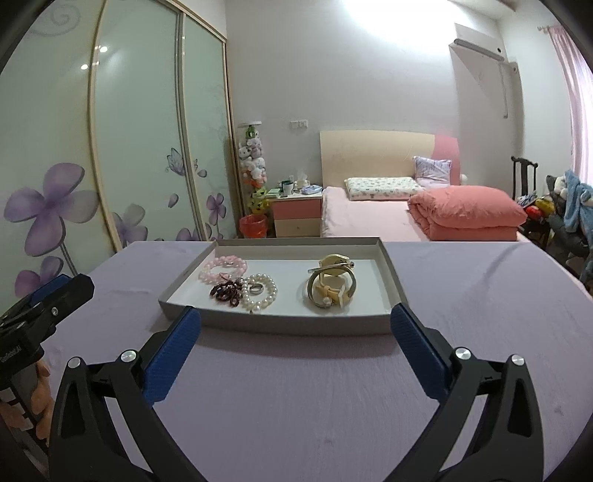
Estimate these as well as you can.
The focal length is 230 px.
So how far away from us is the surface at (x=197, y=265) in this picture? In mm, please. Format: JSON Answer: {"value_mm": 388}
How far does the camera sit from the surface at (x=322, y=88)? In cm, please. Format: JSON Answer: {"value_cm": 187.6}
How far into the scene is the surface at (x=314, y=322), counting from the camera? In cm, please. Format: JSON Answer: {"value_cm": 24.0}
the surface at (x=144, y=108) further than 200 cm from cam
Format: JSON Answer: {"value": false}
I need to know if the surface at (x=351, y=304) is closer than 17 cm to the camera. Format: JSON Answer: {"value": false}
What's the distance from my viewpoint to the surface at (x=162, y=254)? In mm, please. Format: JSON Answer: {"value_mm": 500}
